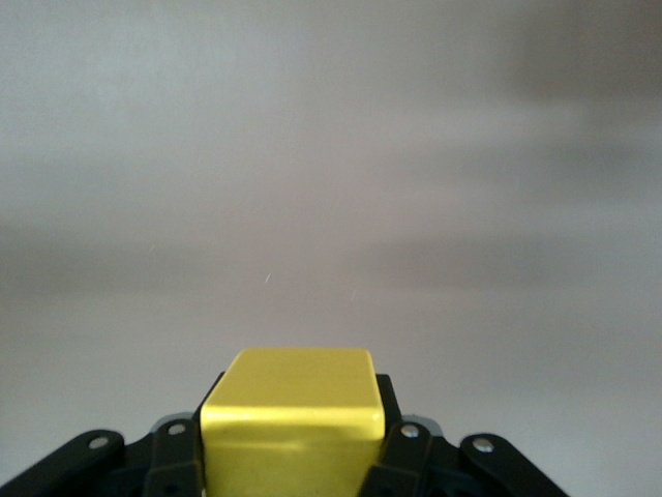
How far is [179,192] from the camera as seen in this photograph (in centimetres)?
41.4

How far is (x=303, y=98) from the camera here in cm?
38.1

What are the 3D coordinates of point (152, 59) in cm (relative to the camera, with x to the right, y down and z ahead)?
(-16.9, -17.8, 37.1)

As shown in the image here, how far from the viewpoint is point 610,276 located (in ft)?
1.454

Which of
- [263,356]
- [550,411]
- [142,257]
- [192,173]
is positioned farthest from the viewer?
[550,411]

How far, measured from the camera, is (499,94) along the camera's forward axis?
14.90 inches

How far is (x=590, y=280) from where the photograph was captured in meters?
0.445

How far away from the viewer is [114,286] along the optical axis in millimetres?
453

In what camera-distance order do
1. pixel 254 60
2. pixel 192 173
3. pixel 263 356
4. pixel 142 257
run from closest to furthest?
pixel 263 356 < pixel 254 60 < pixel 192 173 < pixel 142 257

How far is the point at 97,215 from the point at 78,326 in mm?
146

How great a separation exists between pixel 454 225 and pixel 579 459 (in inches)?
15.25

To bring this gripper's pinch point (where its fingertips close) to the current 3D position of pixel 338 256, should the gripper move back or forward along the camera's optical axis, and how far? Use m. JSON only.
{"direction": "forward", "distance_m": 0.274}

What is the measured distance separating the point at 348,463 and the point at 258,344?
38.4cm

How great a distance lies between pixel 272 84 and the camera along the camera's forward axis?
0.377 m

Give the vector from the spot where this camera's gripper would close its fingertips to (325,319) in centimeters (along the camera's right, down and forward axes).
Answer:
(0.1, 2.1, 30.1)

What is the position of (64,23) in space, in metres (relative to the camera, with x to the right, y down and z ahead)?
(-0.244, -0.206, 0.360)

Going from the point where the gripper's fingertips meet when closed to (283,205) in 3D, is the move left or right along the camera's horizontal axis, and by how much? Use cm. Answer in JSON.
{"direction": "left", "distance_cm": 4.1}

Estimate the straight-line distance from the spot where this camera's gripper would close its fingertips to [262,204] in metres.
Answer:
0.283

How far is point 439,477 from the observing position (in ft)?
0.339

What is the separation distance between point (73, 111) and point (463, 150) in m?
0.385

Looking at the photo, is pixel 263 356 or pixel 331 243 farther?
pixel 331 243

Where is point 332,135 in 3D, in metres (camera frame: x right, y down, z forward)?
(-0.001, -0.113, 0.393)

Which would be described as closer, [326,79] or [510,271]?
[326,79]

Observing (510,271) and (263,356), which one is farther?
(510,271)

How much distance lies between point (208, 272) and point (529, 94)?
37.5 cm

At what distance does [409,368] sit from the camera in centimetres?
48.8

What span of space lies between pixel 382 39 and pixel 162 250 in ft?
1.014
